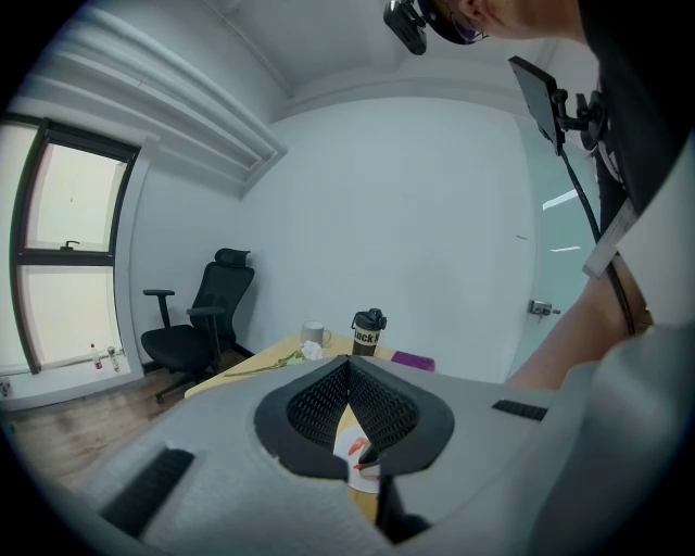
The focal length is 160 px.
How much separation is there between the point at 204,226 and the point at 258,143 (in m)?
0.880

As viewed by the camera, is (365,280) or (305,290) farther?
(305,290)

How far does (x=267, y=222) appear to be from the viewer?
1.315 metres

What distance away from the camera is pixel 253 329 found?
4.588 ft

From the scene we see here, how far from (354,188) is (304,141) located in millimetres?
741

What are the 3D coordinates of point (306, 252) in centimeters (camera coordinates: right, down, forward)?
(-30.6, -17.4, 119.1)

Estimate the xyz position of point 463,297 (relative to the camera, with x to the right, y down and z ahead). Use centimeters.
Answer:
(69.2, 12.7, 86.6)

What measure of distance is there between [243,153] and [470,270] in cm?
217.6

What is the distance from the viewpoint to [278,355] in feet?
1.626

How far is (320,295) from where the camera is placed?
115.9cm

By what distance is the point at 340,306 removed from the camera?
43.83 inches

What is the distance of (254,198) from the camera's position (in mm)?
1374

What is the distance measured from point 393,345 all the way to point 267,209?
1.493m

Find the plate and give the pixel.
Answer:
(355, 447)

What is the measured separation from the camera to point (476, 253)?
32.94 inches

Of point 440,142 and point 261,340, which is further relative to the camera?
point 261,340

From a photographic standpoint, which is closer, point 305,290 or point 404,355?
point 404,355

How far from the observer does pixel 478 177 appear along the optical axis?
0.804 m
